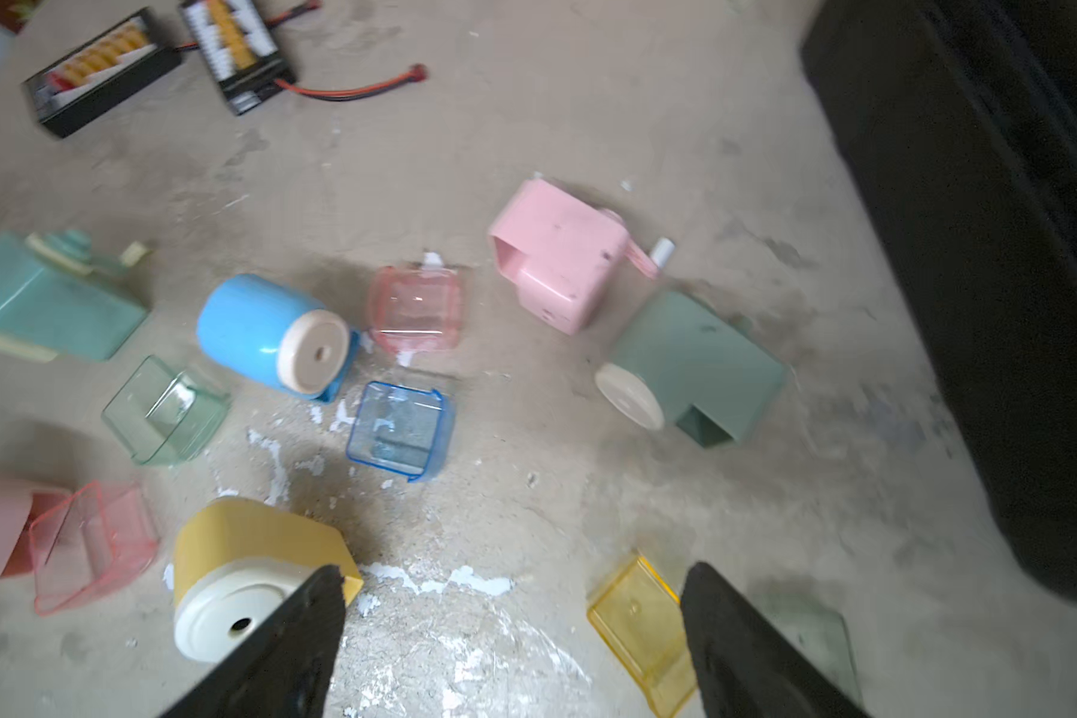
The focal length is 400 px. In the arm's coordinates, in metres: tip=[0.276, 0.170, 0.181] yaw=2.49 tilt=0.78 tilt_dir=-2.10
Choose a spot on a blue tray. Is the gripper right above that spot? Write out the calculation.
Blue tray: pixel (401, 428)
Spot straight below the gripper: (543, 530)
Error right in the picture ≈ -0.100 m
Error up in the picture ≈ 0.062 m
Picture right, in the arm's axes = (cos(yaw), sin(yaw)) = (cos(2.49), sin(2.49)) = (-0.795, 0.606)
Picture up, in the arm's axes = (-sin(yaw), cos(yaw)) = (-0.606, -0.795)
Move = error right × picture right + error up × picture up = -0.100 × (-0.795, 0.606) + 0.062 × (-0.606, -0.795) = (0.042, -0.110) m
New position = tip + move = (0.276, 0.170) + (0.042, -0.110) = (0.318, 0.060) m
Distance to move = √(0.042² + (-0.110)²) = 0.118 m
Lined up (within 0.02 m)? 0.118 ≥ 0.02, so no
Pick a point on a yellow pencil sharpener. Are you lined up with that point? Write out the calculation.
Yellow pencil sharpener: pixel (250, 572)
Spot straight below the gripper: (543, 530)
Error right in the picture ≈ -0.132 m
Error up in the picture ≈ -0.012 m
Picture right, in the arm's axes = (cos(yaw), sin(yaw)) = (cos(2.49), sin(2.49)) = (-0.795, 0.606)
Picture up, in the arm's axes = (-sin(yaw), cos(yaw)) = (-0.606, -0.795)
Move = error right × picture right + error up × picture up = -0.132 × (-0.795, 0.606) + (-0.012) × (-0.606, -0.795) = (0.112, -0.070) m
New position = tip + move = (0.276, 0.170) + (0.112, -0.070) = (0.388, 0.100) m
Distance to move = √(0.112² + (-0.070)²) = 0.132 m
Lined up (within 0.02 m)? 0.132 ≥ 0.02, so no
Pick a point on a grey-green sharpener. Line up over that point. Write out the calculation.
Grey-green sharpener: pixel (697, 367)
Spot straight below the gripper: (543, 530)
Error right in the picture ≈ 0.088 m
Error up in the picture ≈ 0.082 m
Picture right, in the arm's axes = (cos(yaw), sin(yaw)) = (cos(2.49), sin(2.49)) = (-0.795, 0.606)
Picture up, in the arm's axes = (-sin(yaw), cos(yaw)) = (-0.606, -0.795)
Move = error right × picture right + error up × picture up = 0.088 × (-0.795, 0.606) + 0.082 × (-0.606, -0.795) = (-0.120, -0.012) m
New position = tip + move = (0.276, 0.170) + (-0.120, -0.012) = (0.156, 0.158) m
Distance to move = √((-0.120)² + (-0.012)²) = 0.121 m
Lined up before moving (within 0.02 m)? 0.121 ≥ 0.02, so no
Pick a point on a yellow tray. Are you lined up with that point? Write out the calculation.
Yellow tray: pixel (634, 621)
Spot straight below the gripper: (543, 530)
Error right in the picture ≈ 0.054 m
Error up in the picture ≈ -0.047 m
Picture right, in the arm's axes = (cos(yaw), sin(yaw)) = (cos(2.49), sin(2.49)) = (-0.795, 0.606)
Picture up, in the arm's axes = (-sin(yaw), cos(yaw)) = (-0.606, -0.795)
Move = error right × picture right + error up × picture up = 0.054 × (-0.795, 0.606) + (-0.047) × (-0.606, -0.795) = (-0.014, 0.070) m
New position = tip + move = (0.276, 0.170) + (-0.014, 0.070) = (0.262, 0.240) m
Distance to move = √((-0.014)² + 0.070²) = 0.071 m
Lined up (within 0.02 m)? 0.071 ≥ 0.02, so no
